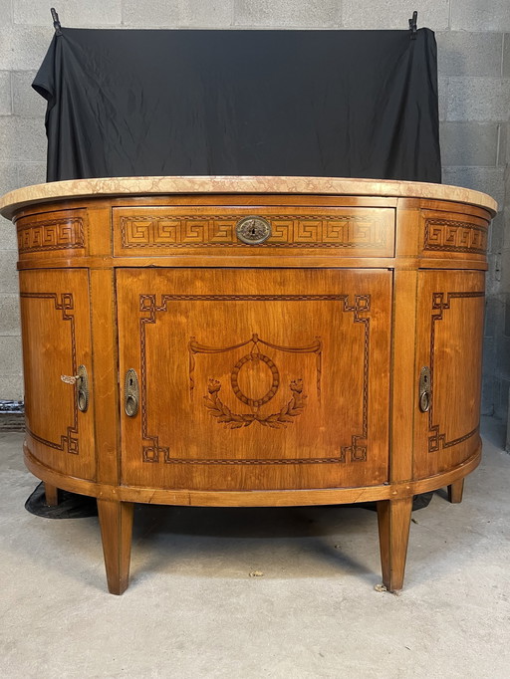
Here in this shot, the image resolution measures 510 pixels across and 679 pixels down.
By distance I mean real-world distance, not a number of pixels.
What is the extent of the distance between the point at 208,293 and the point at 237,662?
2.55 feet

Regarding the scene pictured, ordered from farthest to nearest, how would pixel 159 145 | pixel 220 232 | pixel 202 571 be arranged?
pixel 159 145
pixel 202 571
pixel 220 232

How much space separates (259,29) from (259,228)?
1949 millimetres

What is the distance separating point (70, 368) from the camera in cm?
134

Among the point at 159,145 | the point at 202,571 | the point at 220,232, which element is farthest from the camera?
the point at 159,145

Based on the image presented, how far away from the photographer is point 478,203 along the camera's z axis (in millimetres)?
1387

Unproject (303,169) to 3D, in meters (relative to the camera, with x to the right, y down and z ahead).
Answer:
(0.23, -0.79, 2.53)

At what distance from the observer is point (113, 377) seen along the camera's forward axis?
4.20ft

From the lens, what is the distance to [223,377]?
126cm

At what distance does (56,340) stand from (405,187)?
92cm

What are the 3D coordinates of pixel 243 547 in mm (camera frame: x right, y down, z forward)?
(-33, 607, 1581)

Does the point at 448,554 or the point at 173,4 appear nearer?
the point at 448,554

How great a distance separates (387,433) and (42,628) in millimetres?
906

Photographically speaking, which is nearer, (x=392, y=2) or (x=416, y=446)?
(x=416, y=446)

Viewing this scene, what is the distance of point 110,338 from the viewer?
1267 mm

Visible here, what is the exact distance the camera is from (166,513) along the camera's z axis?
1810mm

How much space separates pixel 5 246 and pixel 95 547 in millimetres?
1857

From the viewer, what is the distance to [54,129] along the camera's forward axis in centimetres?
245

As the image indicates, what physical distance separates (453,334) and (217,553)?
2.92ft

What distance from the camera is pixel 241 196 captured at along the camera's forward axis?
121cm

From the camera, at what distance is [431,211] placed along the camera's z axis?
128 cm

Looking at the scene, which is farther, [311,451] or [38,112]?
[38,112]

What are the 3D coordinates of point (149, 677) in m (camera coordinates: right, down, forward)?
(-0.21, 0.66, 1.06)
